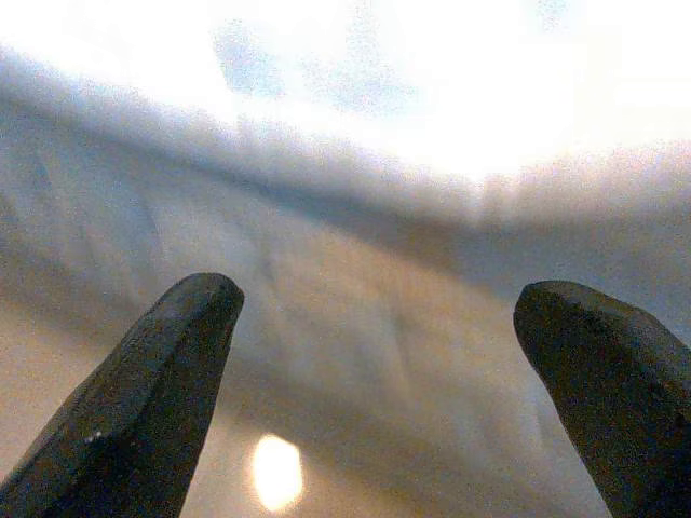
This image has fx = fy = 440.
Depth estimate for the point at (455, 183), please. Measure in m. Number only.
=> 0.121
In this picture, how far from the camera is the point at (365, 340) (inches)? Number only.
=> 8.2
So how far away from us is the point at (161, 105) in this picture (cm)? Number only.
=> 14.9
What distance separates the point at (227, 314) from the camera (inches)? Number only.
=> 3.7
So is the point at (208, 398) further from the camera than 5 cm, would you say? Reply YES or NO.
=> YES
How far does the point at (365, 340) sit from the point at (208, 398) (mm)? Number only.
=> 131
